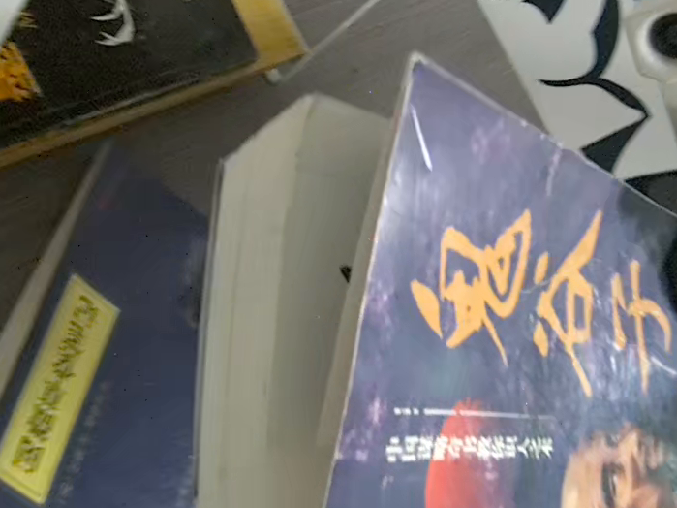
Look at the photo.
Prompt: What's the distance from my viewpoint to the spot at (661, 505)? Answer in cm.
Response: 22.3 centimetres

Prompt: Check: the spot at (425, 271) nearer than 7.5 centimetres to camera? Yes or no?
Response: no

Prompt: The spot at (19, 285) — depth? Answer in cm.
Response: 30.6 centimetres

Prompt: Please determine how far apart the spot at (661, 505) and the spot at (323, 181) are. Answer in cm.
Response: 15.3 centimetres

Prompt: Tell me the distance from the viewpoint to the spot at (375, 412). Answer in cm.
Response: 14.3 centimetres

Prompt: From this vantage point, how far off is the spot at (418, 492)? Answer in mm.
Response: 152 millimetres

